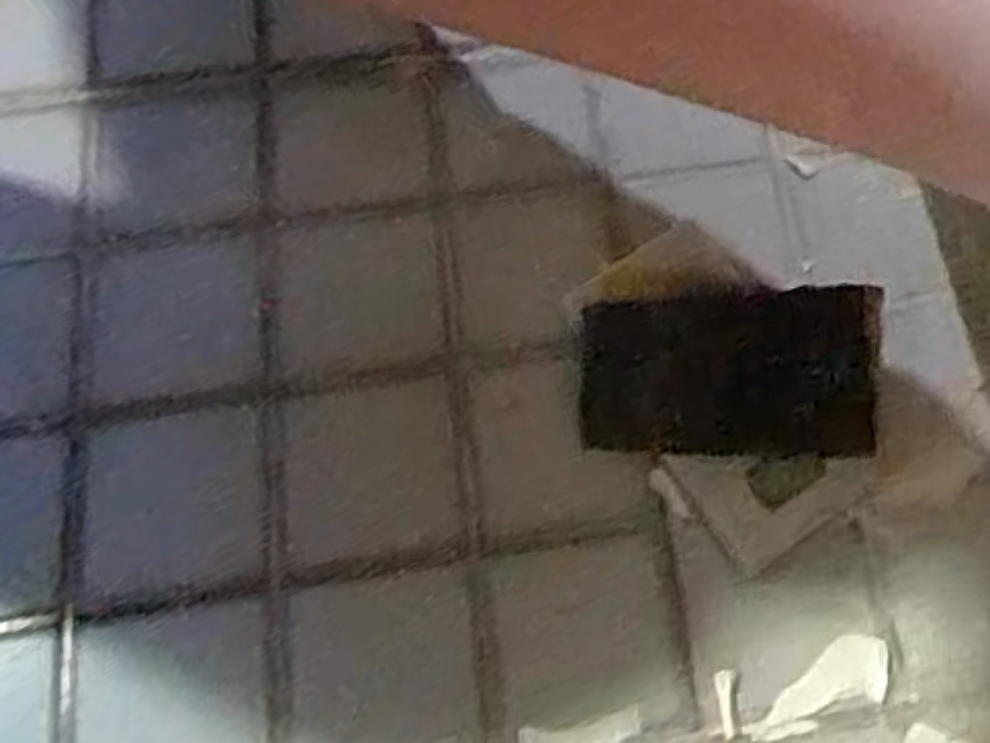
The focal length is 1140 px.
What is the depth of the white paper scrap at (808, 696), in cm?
42.3
